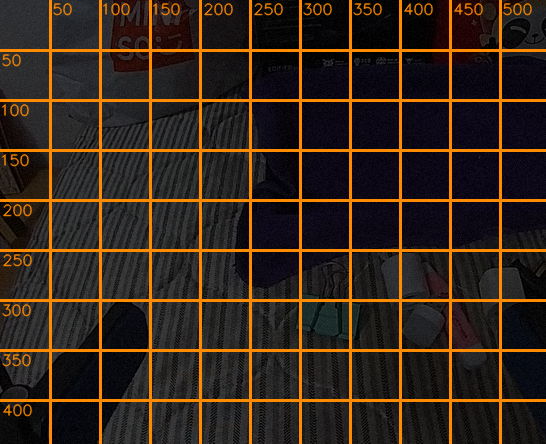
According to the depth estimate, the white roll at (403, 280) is 10.7in from the camera.
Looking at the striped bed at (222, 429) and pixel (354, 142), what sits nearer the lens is the striped bed at (222, 429).
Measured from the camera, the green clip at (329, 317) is 11.0in away.
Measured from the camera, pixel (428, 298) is 10.6in away.
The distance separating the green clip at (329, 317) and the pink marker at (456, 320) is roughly 3.4in.
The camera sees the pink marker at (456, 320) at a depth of 10.1in.
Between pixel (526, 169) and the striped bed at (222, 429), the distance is 13.4in.
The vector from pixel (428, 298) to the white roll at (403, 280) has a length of 0.9in.
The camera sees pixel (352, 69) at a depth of 16.5in.
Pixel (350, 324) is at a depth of 10.8in.
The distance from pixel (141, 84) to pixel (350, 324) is 12.4in.
